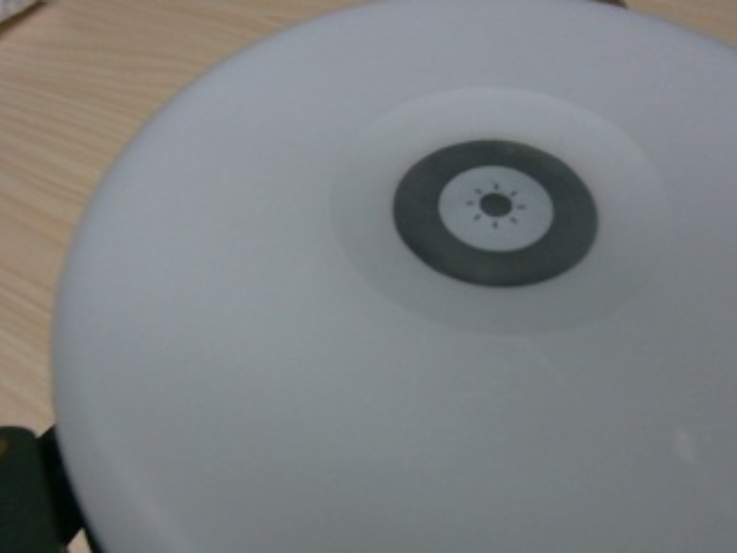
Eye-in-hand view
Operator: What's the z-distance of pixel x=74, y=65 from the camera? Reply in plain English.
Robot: The photo places pixel x=74, y=65 at a depth of 29.9 cm.
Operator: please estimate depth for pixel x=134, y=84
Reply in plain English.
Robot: The distance from the camera to pixel x=134, y=84 is 28.2 cm.
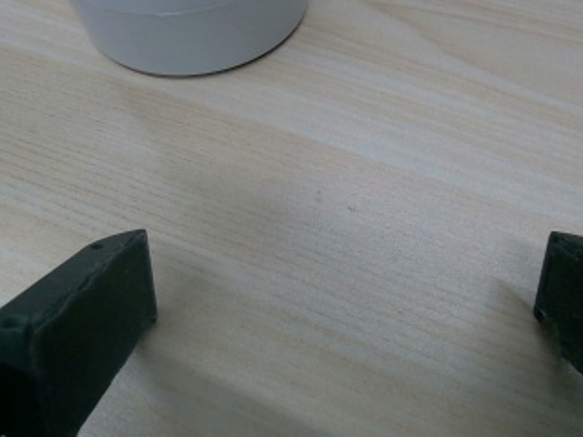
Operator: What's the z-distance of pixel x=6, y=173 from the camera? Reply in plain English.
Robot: The photo places pixel x=6, y=173 at a depth of 12.2 cm.
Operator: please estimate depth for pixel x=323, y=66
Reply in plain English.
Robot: The distance from the camera to pixel x=323, y=66 is 13.7 cm.
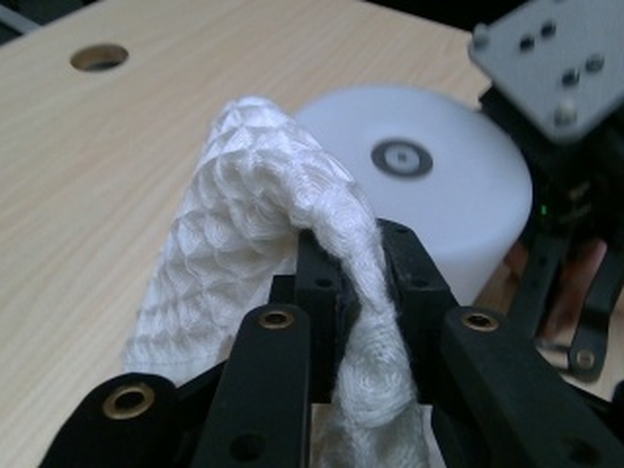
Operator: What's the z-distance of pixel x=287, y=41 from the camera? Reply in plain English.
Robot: The photo places pixel x=287, y=41 at a depth of 41.3 cm.
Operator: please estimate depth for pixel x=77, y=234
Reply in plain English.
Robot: The distance from the camera to pixel x=77, y=234 is 25.4 cm.
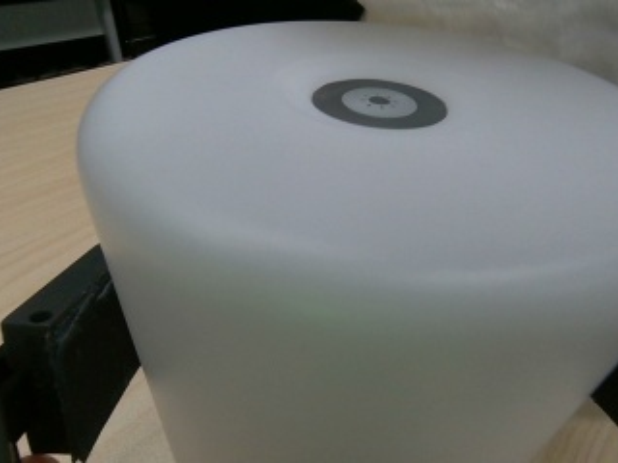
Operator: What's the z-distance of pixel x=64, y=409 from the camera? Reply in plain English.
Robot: The photo places pixel x=64, y=409 at a depth of 6.2 cm.
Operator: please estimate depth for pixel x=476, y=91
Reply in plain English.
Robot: The distance from the camera to pixel x=476, y=91 is 5.3 cm.
